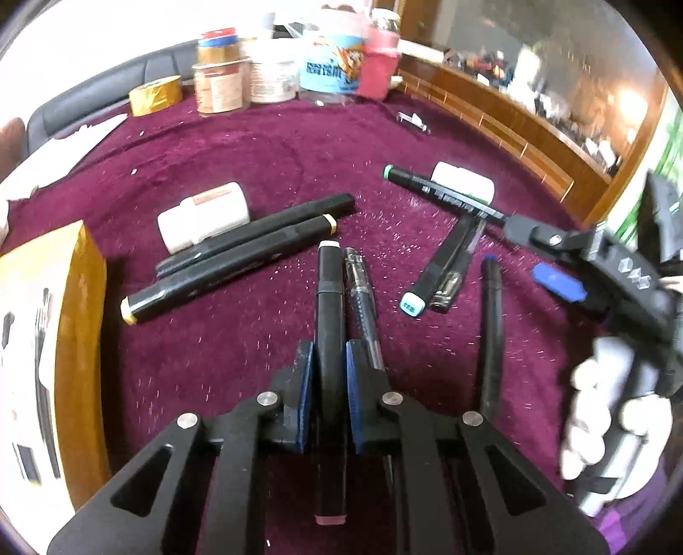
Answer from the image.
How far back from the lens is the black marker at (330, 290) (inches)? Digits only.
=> 5.5
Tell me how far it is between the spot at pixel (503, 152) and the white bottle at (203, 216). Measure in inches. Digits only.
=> 13.9
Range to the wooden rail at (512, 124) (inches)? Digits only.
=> 24.3
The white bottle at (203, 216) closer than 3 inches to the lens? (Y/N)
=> N
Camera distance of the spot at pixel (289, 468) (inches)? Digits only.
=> 3.9
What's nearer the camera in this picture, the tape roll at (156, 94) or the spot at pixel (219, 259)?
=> spot at pixel (219, 259)
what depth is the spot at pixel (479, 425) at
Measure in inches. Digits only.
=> 2.4
